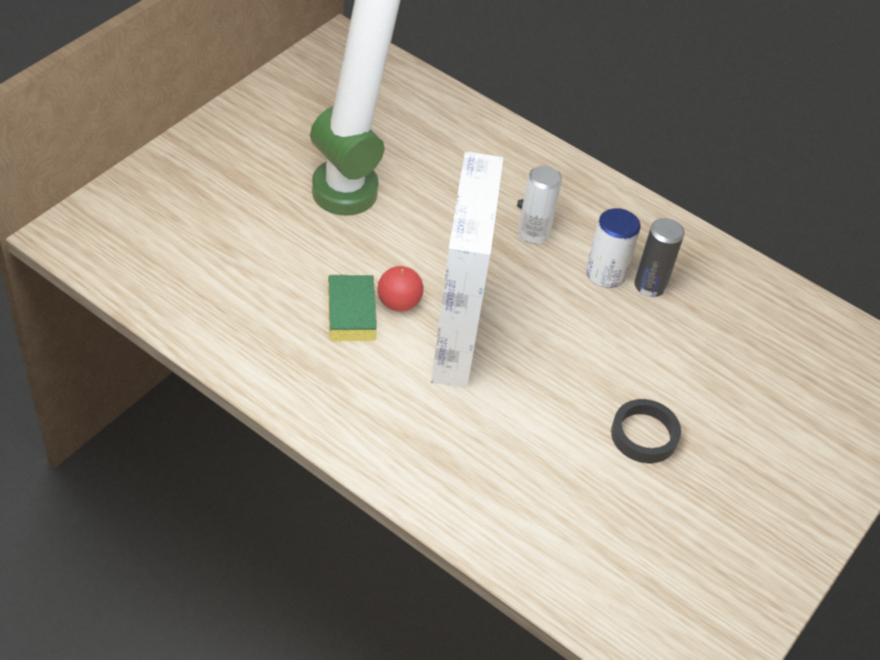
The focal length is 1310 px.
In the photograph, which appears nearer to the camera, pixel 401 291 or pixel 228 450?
pixel 401 291

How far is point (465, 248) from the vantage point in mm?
1723

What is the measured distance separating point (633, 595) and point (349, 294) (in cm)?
62.2

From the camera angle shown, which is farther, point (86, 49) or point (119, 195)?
point (119, 195)

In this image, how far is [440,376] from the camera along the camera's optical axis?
1931mm

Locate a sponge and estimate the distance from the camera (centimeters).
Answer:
(352, 308), 198.3 centimeters

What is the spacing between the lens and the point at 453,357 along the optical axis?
74.61 inches

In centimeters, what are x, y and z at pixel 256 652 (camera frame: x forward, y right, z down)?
(232.3, -32.6, 57.1)

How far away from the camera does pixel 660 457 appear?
1.882m

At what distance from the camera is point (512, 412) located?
75.78 inches

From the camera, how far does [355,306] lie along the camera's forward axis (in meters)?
1.986

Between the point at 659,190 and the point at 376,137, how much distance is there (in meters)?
1.291

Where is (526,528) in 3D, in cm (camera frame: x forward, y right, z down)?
(180.0, 11.9, 27.3)

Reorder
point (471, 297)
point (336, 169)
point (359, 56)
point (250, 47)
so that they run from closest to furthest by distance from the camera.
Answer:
point (471, 297) → point (359, 56) → point (336, 169) → point (250, 47)

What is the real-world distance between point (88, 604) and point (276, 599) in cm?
33.5

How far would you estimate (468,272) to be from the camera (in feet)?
5.756

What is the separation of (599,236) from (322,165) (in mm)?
483

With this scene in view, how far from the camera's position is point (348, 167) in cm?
206.7
